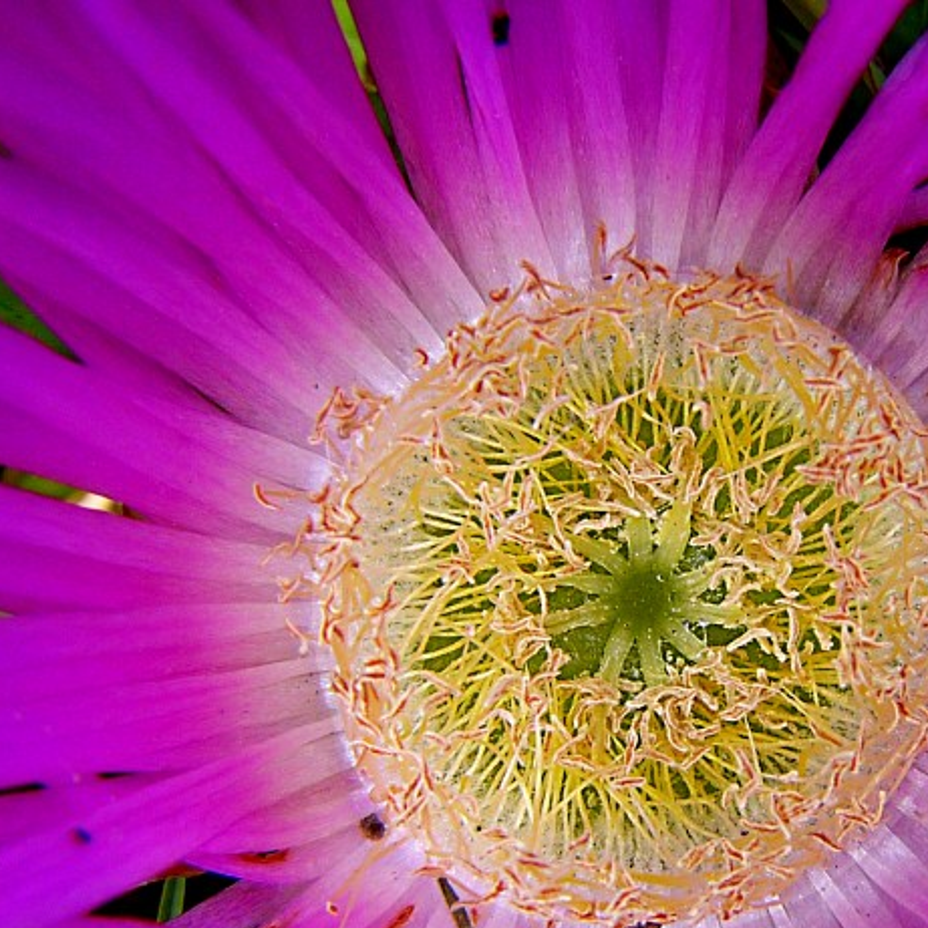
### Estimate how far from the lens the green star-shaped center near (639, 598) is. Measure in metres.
0.105 m

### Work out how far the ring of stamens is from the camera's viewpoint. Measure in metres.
0.105 m

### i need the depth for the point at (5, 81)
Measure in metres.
0.086 m

